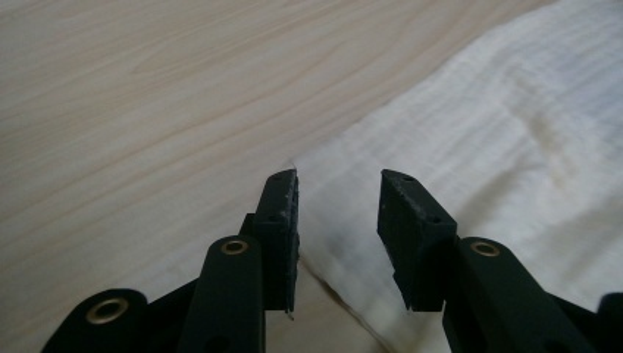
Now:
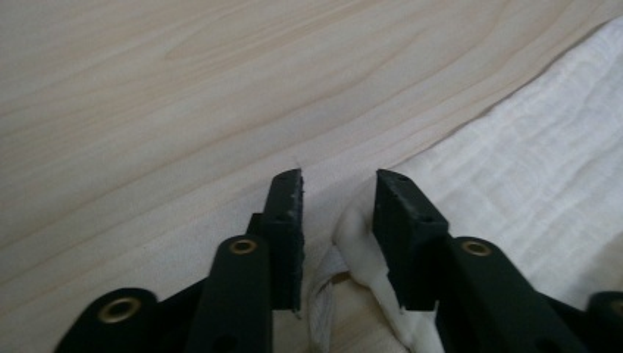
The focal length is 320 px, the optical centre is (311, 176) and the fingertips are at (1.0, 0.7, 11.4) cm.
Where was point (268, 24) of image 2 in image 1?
[217, 43]
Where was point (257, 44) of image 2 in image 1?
[208, 59]
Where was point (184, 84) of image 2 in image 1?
[148, 92]
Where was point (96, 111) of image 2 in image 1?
[75, 114]
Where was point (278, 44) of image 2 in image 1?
[225, 58]
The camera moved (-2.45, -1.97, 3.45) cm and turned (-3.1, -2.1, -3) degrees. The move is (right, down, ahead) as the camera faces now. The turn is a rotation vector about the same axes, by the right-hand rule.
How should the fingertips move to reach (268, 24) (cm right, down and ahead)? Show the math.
Same point in image 1: (217, 43)
Lens distortion: small
Corrected for the turn = (217, 43) rotated by (3.1, 2.1, 3) degrees = (235, 19)
Disparity in x = 235 - 268 = -33 px
Pixels from centre = 235 - 311 = -76 px
Depth = (focal length * move right - pixels from centre * move ahead) / disparity = (320 * (-2.45) - (-76) * 3.45) / (-33) = (-784 - (-262.2)) / (-33) = -521.8 / (-33) = 15.8 cm
Right of the camera = (x - centre x) * depth / focal length = (268 - 311) * 15.8 / 320 = -2.1 cm
Down from the camera = (y - centre y) * depth / focal length = (24 - 176) * 15.8 / 320 = -7.5 cm
From the fingertips = (right, down, depth) - fingertips = (-2.1, -7.5, 15.8) - (1.0, 0.7, 11.4) = (-3.1, -8.2, 4.4) cm
Between the fingers? no
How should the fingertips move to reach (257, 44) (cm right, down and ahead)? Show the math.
Same point in image 1: (208, 59)
Lens distortion: small
Corrected for the turn = (208, 59) rotated by (3.1, 2.1, 3) degrees = (225, 35)
Disparity in x = 225 - 257 = -32 px
Pixels from centre = 225 - 311 = -86 px
Depth = (focal length * move right - pixels from centre * move ahead) / disparity = (320 * (-2.45) - (-86) * 3.45) / (-32) = (-784 - (-296.7)) / (-32) = -487.3 / (-32) = 15.2 cm
Right of the camera = (x - centre x) * depth / focal length = (257 - 311) * 15.2 / 320 = -2.6 cm
Down from the camera = (y - centre y) * depth / focal length = (44 - 176) * 15.2 / 320 = -6.3 cm
From the fingertips = (right, down, depth) - fingertips = (-2.6, -6.3, 15.2) - (1.0, 0.7, 11.4) = (-3.6, -7.0, 3.8) cm
Between the fingers? no
